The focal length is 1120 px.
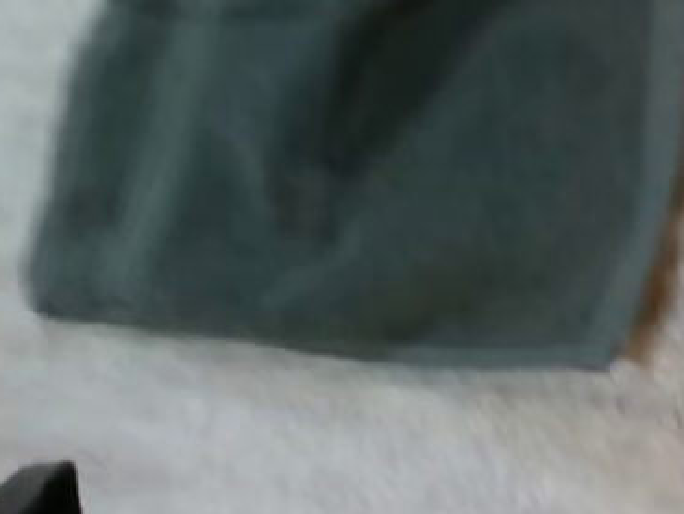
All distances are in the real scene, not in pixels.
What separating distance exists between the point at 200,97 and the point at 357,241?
104mm

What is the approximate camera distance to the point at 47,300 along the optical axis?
50.0 centimetres

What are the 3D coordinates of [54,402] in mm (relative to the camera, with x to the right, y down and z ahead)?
(-125, 63, 490)

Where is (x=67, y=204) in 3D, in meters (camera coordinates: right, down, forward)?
(-0.123, -0.024, 0.505)

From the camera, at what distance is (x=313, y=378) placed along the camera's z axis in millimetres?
428

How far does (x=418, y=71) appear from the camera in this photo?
42.5cm

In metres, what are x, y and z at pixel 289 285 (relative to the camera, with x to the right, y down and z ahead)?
(-0.021, 0.011, 0.438)

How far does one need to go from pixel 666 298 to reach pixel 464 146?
9.1 centimetres

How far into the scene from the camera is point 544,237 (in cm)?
39.0

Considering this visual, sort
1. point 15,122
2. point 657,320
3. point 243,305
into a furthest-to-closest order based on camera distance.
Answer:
1. point 15,122
2. point 243,305
3. point 657,320

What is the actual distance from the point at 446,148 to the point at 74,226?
0.181m

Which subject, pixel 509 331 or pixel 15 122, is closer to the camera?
pixel 509 331

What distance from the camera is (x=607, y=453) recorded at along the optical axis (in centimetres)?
36.9

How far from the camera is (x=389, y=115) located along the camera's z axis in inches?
16.84

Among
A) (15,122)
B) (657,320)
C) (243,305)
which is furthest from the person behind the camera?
(15,122)

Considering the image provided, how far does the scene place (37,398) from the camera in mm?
495

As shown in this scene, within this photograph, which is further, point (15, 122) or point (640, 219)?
point (15, 122)

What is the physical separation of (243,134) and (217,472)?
137 millimetres

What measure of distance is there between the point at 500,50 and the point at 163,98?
15.5 cm

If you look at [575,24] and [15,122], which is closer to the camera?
[575,24]

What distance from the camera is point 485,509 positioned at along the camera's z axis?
0.386m

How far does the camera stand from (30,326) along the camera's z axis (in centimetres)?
50.4

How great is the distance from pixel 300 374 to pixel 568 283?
0.361 feet
